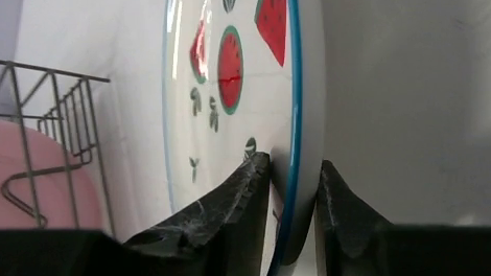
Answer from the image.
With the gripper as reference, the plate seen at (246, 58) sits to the left.
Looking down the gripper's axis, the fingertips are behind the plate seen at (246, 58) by 7.0 cm.
